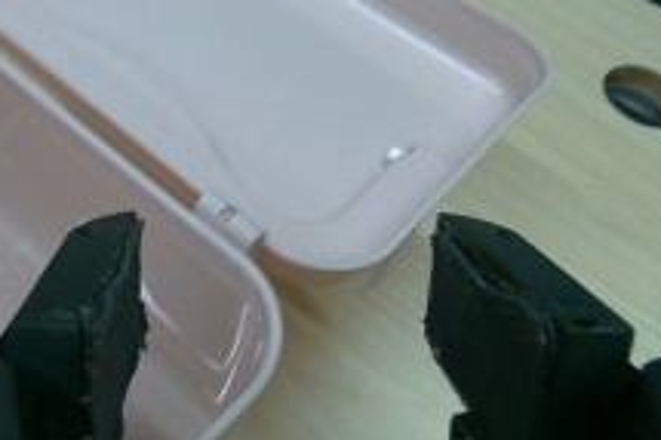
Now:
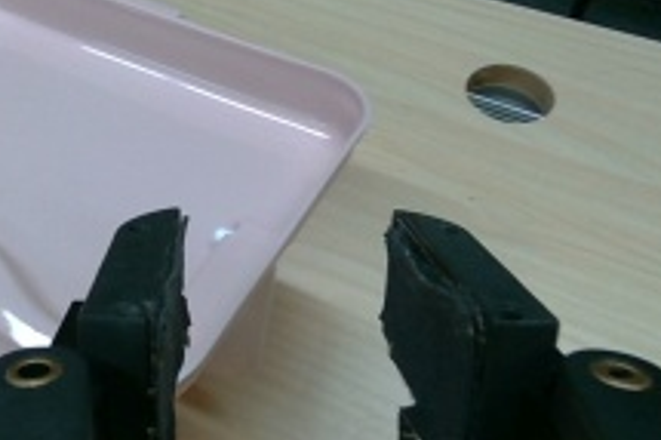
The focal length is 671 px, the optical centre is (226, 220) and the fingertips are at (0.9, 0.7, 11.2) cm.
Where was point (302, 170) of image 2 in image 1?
[474, 116]
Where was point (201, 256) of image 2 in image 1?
[371, 171]
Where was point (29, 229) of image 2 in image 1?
[221, 112]
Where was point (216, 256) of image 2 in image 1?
[390, 172]
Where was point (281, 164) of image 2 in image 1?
[452, 107]
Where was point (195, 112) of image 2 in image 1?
[374, 41]
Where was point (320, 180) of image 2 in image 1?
[495, 127]
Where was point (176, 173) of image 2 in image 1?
[353, 93]
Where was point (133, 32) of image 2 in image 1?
out of view
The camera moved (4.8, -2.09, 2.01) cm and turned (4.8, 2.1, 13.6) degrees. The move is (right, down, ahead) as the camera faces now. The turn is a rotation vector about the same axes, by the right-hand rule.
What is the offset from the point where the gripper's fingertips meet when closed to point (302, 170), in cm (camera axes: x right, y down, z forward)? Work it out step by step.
In image 1: (474, 116)
Lens distortion: small
Without the rotation = (474, 116) rotated by (-4.8, -2.1, -13.6) degrees = (420, 122)
Shift in x = 420 − 302 = 118 px
Pixels from centre = 420 − 226 = 194 px
Depth = (focal length × move right − pixels from centre × move ahead) / shift = (671 × 4.8 − 194 × 2.01) / 118 = (3220.8 − 389.94) / 118 = 2830.86 / 118 = 24.0 cm
Right of the camera = (x − centre x) × depth / focal length = (302 − 226) × 24.0 / 671 = 2.7 cm
Down from the camera = (y − centre y) × depth / focal length = (170 − 220) × 24.0 / 671 = -1.8 cm
From the fingertips = (right, down, depth) − fingertips = (2.7, -1.8, 24.0) − (0.9, 0.7, 11.2) = (1.8, -2.5, 12.8) cm
Is that point where the fingertips would close? no
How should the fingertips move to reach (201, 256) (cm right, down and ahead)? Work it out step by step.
In image 1: (371, 171)
Lens distortion: small
Without the rotation = (371, 171) rotated by (-4.8, -2.1, -13.6) degrees = (336, 197)
Shift in x = 336 − 201 = 135 px
Pixels from centre = 336 − 226 = 110 px
Depth = (focal length × move right − pixels from centre × move ahead) / shift = (671 × 4.8 − 110 × 2.01) / 135 = (3220.8 − 221.1) / 135 = 2999.7 / 135 = 22.2 cm
Right of the camera = (x − centre x) × depth / focal length = (201 − 226) × 22.2 / 671 = -0.8 cm
Down from the camera = (y − centre y) × depth / focal length = (256 − 220) × 22.2 / 671 = 1.2 cm
From the fingertips = (right, down, depth) − fingertips = (-0.8, 1.2, 22.2) − (0.9, 0.7, 11.2) = (-1.7, 0.5, 11.0) cm
Is that point where the fingertips would close? no
